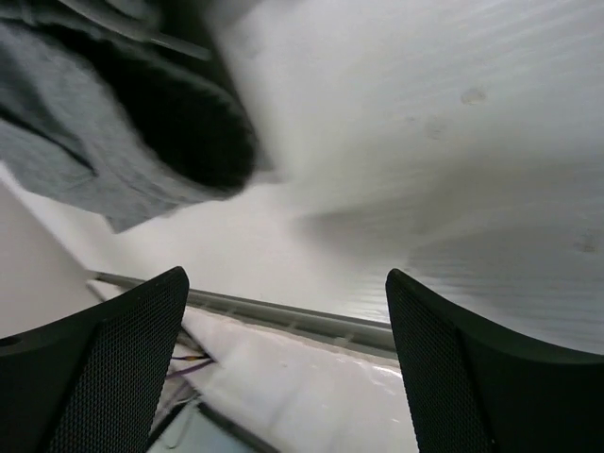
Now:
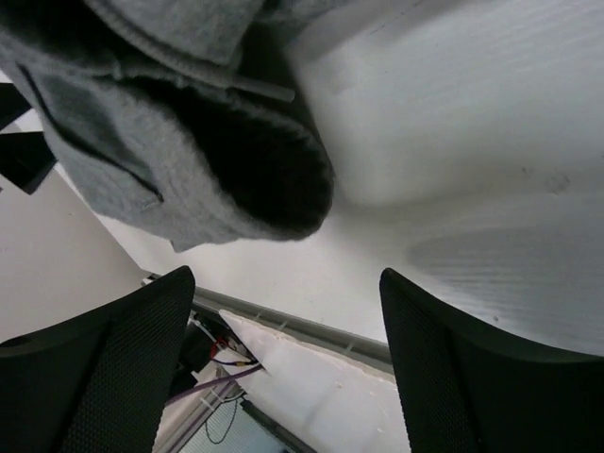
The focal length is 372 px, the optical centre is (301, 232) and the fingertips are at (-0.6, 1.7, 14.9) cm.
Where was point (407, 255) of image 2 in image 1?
[333, 216]
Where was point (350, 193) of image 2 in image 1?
[274, 158]
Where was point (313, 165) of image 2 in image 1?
[238, 131]
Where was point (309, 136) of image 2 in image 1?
[230, 101]
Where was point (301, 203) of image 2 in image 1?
[228, 168]
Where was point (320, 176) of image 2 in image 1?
[244, 142]
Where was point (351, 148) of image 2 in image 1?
[270, 113]
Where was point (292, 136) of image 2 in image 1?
[213, 100]
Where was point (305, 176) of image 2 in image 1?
[231, 144]
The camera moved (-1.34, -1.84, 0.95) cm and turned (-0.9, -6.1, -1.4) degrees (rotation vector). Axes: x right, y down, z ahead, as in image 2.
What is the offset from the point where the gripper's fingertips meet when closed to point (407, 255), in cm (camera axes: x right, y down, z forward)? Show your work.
In image 1: (333, 216)
Lens distortion: small
With the camera's turn undone = (333, 216) rotated by (0.9, 6.1, 1.4) degrees = (374, 211)
Disparity in y = 211 − 255 = -44 px
Pixels from centre = 211 − 232 = -21 px
Depth = (focal length × move down − pixels from centre × move ahead) / disparity = (372 × (-1.84) − (-21) × 0.95) / (-44) = (-684.48 − (-19.95)) / (-44) = -664.53 / (-44) = 15.1 cm
Right of the camera = (x − centre x) × depth / focal length = (407 − 301) × 15.1 / 372 = 4.3 cm
Down from the camera = (y − centre y) × depth / focal length = (255 − 232) × 15.1 / 372 = 0.9 cm
Offset = (right, down, depth) − fingertips = (4.3, 0.9, 15.1) − (-0.6, 1.7, 14.9) = (4.9, -0.8, 0.2) cm
Is that point where the fingertips would close? maybe
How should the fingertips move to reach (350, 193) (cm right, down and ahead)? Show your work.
In image 1: (274, 158)
Lens distortion: small
With the camera's turn undone = (274, 158) rotated by (0.9, 6.1, 1.4) degrees = (316, 152)
Disparity in y = 152 − 193 = -41 px
Pixels from centre = 152 − 232 = -80 px
Depth = (focal length × move down − pixels from centre × move ahead) / disparity = (372 × (-1.84) − (-80) × 0.95) / (-41) = (-684.48 − (-76)) / (-41) = -608.48 / (-41) = 14.8 cm
Right of the camera = (x − centre x) × depth / focal length = (350 − 301) × 14.8 / 372 = 1.9 cm
Down from the camera = (y − centre y) × depth / focal length = (193 − 232) × 14.8 / 372 = -1.6 cm
Offset = (right, down, depth) − fingertips = (1.9, -1.6, 14.8) − (-0.6, 1.7, 14.9) = (2.5, -3.3, -0.1) cm
Is that point where the fingertips would close? no
